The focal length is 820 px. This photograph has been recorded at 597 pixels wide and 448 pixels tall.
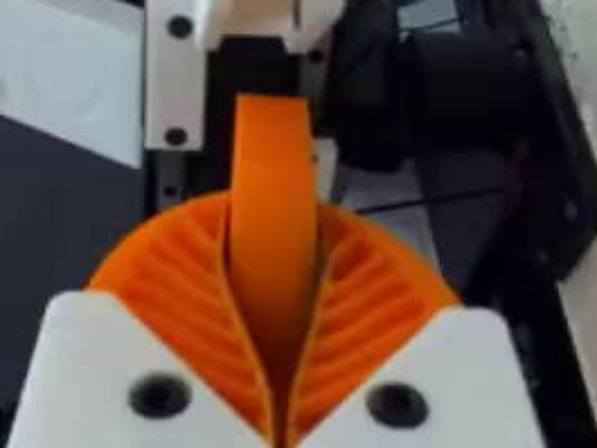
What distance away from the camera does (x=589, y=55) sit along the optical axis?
14.92 inches

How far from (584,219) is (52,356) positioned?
286 millimetres

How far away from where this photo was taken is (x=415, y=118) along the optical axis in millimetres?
413

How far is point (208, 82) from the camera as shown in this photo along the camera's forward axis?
0.271 meters

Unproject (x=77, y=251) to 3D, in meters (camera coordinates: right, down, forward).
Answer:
(-0.633, 0.076, 2.342)

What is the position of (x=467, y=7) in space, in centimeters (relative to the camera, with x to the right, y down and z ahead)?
(10.6, -13.7, 51.6)

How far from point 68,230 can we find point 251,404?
91.35 inches

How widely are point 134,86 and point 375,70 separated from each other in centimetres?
13.4

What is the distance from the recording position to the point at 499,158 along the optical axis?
1.543 ft

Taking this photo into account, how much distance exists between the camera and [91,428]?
0.122m

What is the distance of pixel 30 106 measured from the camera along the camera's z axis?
0.315 metres

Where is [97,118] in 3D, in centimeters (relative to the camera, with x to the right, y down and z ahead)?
(-7.5, -4.0, 30.4)

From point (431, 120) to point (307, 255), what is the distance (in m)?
0.258

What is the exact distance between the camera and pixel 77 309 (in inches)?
5.77

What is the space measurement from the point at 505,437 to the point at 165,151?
0.184 meters

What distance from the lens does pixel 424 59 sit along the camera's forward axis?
0.410m

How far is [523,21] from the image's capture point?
42.9cm

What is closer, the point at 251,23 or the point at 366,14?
the point at 251,23

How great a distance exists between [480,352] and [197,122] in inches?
6.06
